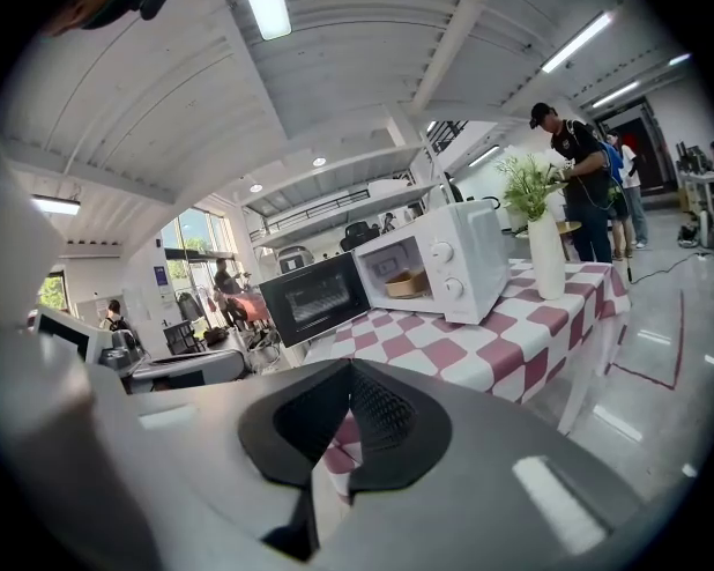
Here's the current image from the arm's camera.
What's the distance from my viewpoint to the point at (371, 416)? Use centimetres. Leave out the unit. 8.1
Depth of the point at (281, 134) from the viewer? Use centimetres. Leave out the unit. 155.0
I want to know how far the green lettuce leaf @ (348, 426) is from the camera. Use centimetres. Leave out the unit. Not in frame.
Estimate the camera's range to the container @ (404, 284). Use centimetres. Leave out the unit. 52.1
